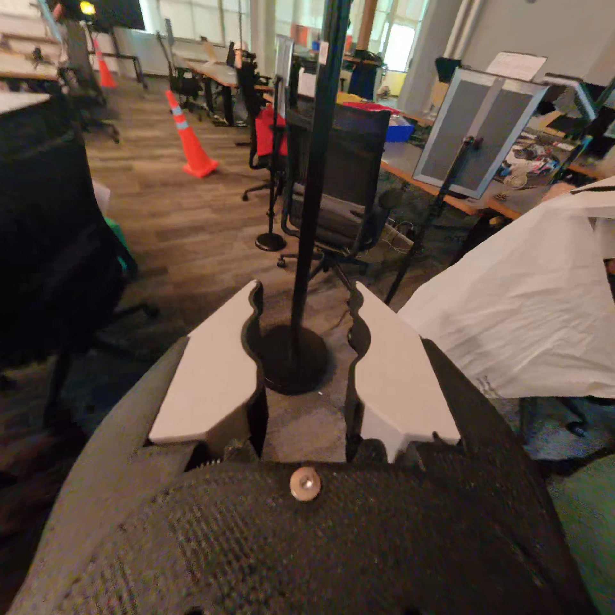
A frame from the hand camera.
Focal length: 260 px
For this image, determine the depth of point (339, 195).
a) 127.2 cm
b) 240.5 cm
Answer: a
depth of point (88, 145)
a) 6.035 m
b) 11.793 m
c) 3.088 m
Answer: c
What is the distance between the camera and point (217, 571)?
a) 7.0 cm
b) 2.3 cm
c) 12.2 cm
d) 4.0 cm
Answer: d
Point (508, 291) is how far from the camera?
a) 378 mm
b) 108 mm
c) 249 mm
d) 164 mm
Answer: c
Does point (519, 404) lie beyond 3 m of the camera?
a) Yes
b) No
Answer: b
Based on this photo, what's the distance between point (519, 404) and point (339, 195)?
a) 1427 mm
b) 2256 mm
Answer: a
